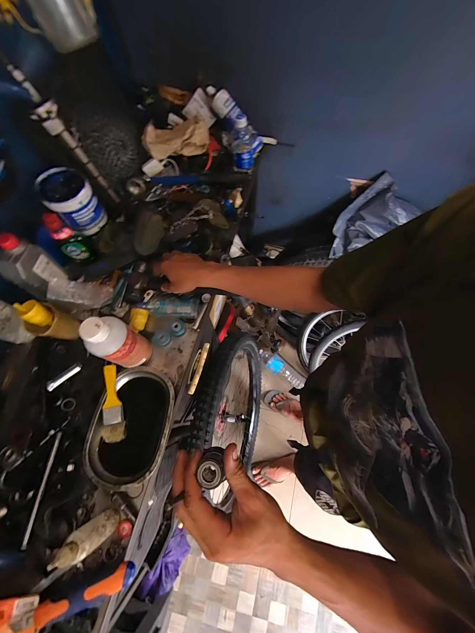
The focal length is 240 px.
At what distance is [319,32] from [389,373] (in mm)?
595

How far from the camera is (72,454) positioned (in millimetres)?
503

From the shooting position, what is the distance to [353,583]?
0.854 ft

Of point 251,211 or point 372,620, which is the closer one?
point 372,620

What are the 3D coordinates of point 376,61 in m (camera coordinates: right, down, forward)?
(0.305, -0.561, 0.512)

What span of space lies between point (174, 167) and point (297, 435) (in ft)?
4.29

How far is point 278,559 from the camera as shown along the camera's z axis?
0.25m

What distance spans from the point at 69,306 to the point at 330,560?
26.56 inches

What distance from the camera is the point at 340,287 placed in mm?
344

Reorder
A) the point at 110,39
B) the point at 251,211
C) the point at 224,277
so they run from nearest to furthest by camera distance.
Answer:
the point at 224,277 < the point at 110,39 < the point at 251,211

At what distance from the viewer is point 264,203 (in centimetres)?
105.7

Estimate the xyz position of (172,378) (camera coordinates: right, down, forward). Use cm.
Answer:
(-14.4, 14.0, 56.4)

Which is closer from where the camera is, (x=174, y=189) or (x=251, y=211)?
(x=174, y=189)

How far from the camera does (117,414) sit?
0.52 m

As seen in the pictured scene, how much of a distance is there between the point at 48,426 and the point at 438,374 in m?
0.68

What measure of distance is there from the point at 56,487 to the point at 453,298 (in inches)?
27.02

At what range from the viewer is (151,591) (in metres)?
1.02

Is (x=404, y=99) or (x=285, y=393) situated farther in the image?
(x=285, y=393)

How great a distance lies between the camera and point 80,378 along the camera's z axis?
1.866 ft

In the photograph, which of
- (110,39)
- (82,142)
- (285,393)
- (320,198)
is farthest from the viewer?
(285,393)

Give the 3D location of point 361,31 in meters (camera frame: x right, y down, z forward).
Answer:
(0.229, -0.521, 0.427)

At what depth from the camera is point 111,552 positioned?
445 mm

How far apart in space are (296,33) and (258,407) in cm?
135.3
